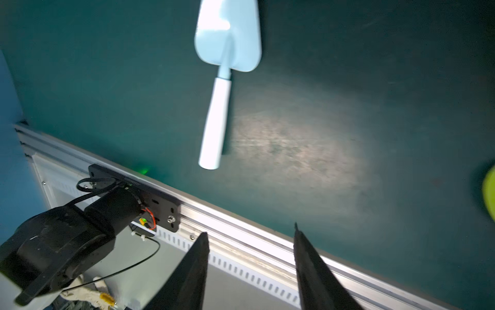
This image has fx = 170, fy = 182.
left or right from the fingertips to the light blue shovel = left
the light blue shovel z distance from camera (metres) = 0.178
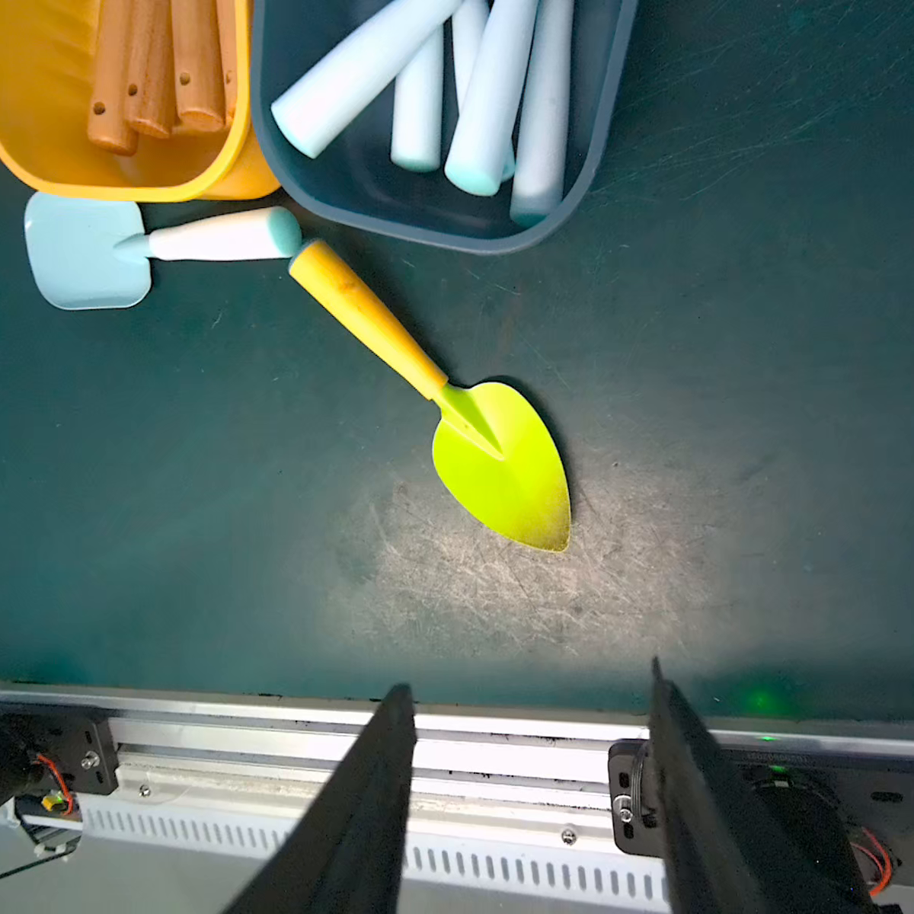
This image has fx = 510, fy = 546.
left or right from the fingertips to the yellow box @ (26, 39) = left
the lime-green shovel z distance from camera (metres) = 0.306
